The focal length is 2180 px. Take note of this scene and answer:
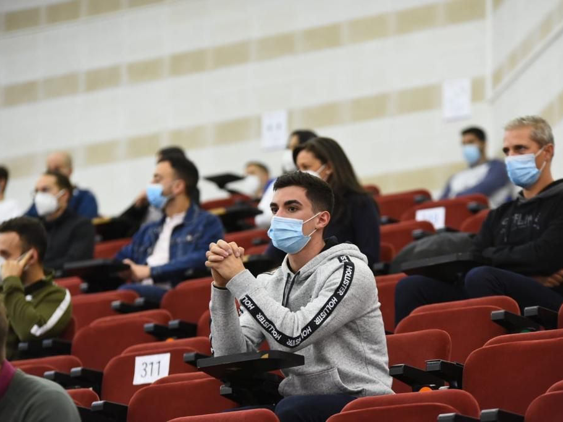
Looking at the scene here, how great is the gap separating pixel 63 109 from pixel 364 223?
9992mm

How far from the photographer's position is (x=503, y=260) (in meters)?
7.36

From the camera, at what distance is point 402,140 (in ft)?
50.0

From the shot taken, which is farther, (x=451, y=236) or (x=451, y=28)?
(x=451, y=28)

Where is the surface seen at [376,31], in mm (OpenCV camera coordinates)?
(681, -1296, 15693)

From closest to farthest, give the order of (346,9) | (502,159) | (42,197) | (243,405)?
(243,405) → (42,197) → (502,159) → (346,9)

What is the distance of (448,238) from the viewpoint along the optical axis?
8.18 metres

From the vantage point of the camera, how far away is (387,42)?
1558cm

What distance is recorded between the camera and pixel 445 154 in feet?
48.8

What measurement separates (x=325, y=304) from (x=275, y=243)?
44 centimetres

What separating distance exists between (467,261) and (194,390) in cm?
143

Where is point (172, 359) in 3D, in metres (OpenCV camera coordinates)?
(-0.35, 0.47, 6.95)

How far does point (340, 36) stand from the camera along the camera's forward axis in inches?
627

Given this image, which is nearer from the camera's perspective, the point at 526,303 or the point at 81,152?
the point at 526,303

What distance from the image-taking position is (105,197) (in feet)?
56.4

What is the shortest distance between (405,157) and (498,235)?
747 cm

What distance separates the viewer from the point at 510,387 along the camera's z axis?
545 centimetres

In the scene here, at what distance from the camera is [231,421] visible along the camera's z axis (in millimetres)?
5124

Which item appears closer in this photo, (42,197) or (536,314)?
(536,314)

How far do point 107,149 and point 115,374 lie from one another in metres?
10.3

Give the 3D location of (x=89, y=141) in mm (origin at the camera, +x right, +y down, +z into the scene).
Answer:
(-1529, -552, 17398)

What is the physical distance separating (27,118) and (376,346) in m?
12.6

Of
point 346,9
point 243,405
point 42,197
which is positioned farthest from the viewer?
point 346,9
